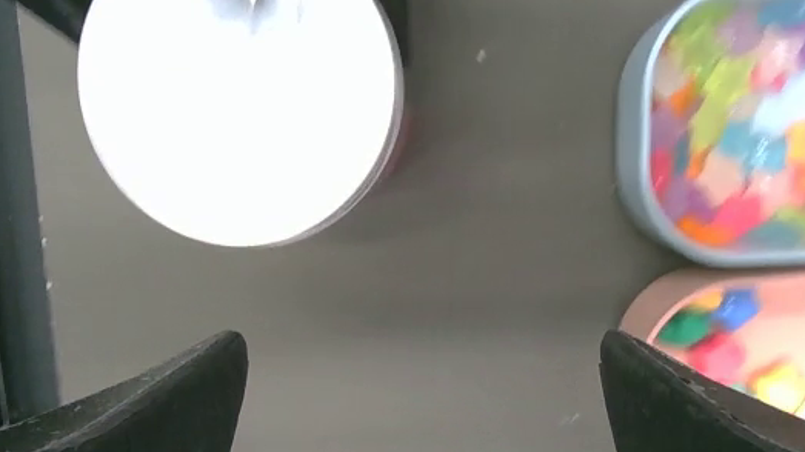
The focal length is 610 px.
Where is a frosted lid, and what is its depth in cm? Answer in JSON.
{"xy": [240, 80], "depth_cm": 15.8}
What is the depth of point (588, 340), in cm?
28.0
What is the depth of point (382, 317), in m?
0.276
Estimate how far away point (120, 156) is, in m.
0.162
